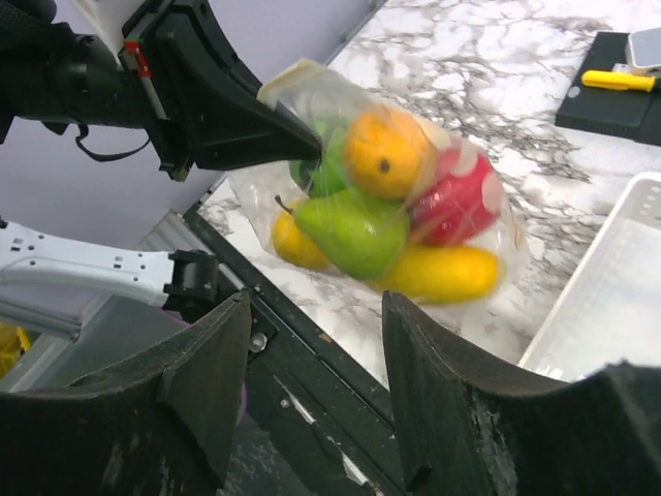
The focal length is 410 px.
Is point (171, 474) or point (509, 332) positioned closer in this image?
point (171, 474)

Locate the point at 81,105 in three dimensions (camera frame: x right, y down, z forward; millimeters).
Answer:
(-159, -91, 252)

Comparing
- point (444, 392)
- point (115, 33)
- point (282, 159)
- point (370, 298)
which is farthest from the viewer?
point (370, 298)

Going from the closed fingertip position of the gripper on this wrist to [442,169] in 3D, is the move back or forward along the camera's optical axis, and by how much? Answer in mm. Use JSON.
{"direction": "forward", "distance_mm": 111}

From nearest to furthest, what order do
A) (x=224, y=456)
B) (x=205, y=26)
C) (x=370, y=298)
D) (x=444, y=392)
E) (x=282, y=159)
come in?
(x=444, y=392), (x=224, y=456), (x=205, y=26), (x=282, y=159), (x=370, y=298)

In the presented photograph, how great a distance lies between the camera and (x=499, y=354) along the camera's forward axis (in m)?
0.48

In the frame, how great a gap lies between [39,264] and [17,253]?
0.078 feet

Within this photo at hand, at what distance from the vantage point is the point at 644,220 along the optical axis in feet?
1.54

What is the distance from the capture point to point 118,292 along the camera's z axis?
20.08 inches

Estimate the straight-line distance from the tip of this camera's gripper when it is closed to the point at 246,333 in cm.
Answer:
2.7

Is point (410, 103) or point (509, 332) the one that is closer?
point (509, 332)

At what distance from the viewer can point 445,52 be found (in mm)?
725

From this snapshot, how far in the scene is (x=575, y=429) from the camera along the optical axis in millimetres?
37

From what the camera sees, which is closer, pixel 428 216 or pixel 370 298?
pixel 428 216

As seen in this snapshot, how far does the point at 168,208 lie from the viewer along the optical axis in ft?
2.71

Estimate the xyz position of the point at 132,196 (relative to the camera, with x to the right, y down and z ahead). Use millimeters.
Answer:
(-381, -103, 763)

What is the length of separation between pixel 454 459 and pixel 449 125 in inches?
25.81

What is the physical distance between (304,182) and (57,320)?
0.70 m

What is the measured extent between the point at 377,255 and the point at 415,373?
0.636 ft

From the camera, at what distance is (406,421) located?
0.10 meters

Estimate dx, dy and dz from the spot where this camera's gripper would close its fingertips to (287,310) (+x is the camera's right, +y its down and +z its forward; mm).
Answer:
(-65, 72, 475)

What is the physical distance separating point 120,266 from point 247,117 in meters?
0.34

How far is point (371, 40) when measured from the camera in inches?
32.17

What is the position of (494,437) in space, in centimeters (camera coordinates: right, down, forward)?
(2.1, 2.4, 5.2)

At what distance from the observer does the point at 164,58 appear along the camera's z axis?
0.715 ft

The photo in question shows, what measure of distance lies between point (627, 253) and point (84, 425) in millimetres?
564

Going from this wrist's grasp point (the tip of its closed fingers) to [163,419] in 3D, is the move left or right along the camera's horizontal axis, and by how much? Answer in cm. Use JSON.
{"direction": "left", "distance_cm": 2.5}
